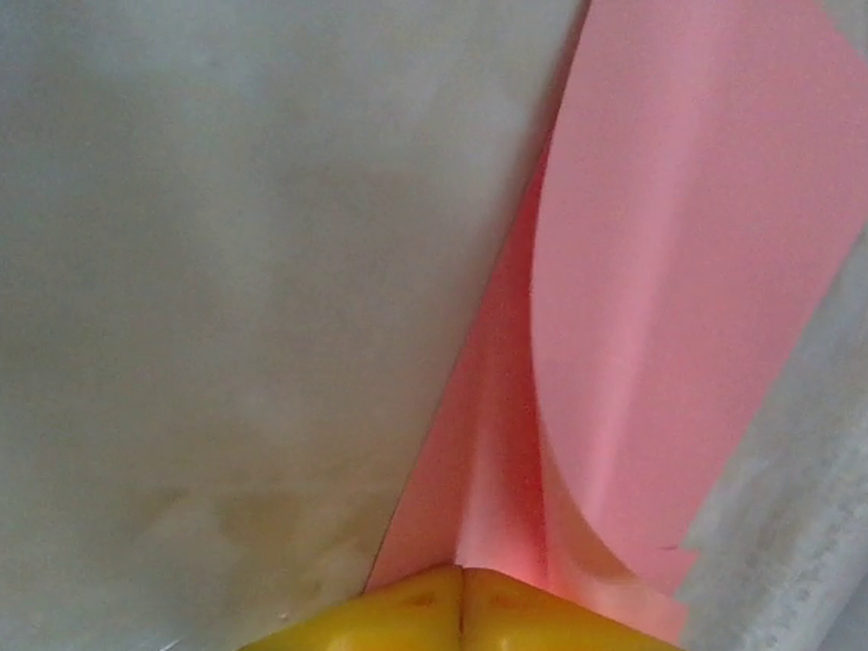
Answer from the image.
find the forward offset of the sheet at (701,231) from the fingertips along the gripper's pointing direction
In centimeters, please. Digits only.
2.6
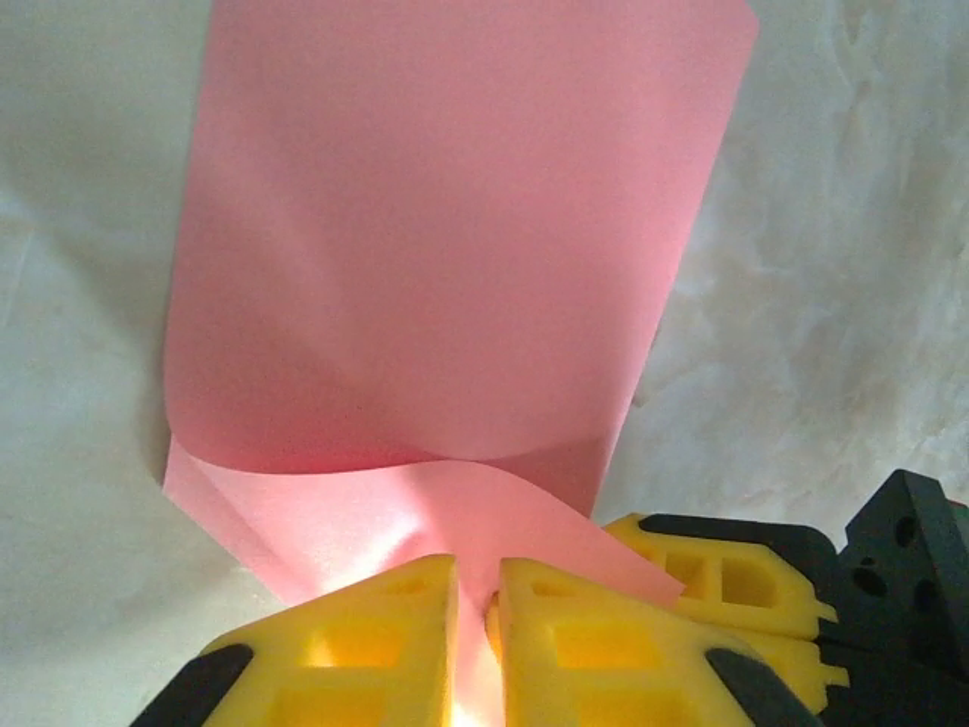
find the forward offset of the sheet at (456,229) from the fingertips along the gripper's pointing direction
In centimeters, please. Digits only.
3.0
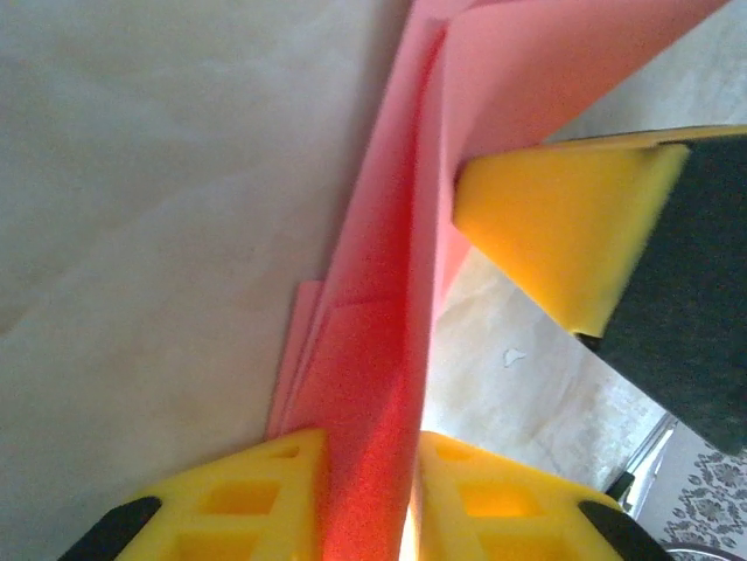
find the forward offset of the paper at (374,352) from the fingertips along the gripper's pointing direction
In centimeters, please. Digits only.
1.0
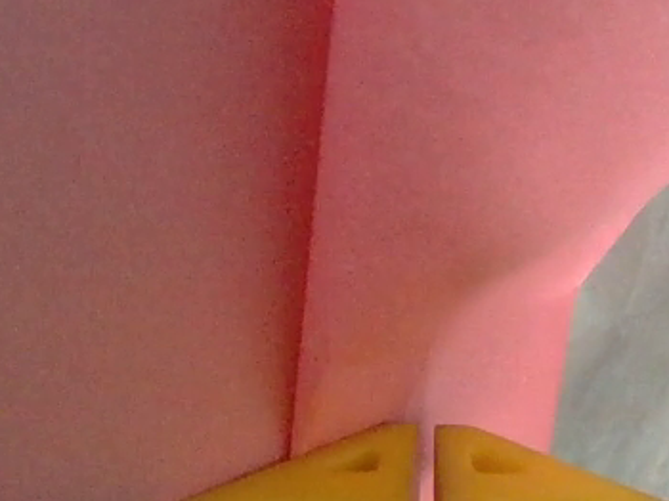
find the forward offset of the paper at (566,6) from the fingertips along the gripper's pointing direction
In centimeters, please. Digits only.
2.7
